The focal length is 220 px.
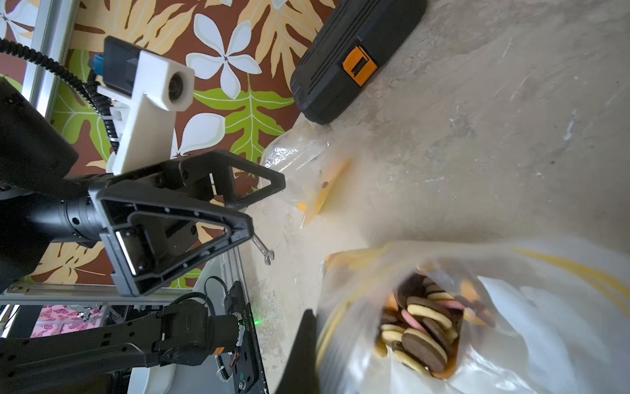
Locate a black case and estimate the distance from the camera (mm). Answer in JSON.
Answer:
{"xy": [385, 31], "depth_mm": 323}

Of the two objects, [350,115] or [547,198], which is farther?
[350,115]

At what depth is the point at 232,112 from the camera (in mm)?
524

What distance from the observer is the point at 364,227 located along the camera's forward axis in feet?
1.014

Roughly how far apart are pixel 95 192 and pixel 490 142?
31.9 centimetres

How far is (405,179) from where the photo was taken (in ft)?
0.923

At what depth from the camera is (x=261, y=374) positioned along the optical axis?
1.262 feet

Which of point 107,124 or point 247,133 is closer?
point 107,124

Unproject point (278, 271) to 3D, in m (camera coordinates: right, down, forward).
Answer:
(-0.068, 0.135, 0.429)

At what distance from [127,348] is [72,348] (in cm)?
6.3

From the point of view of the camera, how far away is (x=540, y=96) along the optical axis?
7.99 inches

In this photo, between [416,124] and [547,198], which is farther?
[416,124]

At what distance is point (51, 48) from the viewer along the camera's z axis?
33.4cm

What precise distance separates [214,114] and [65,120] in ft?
0.831

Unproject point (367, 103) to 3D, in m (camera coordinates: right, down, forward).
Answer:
(0.090, -0.143, 0.368)

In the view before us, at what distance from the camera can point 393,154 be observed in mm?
304

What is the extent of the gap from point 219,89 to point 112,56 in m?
0.373

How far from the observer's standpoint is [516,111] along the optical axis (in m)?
0.214
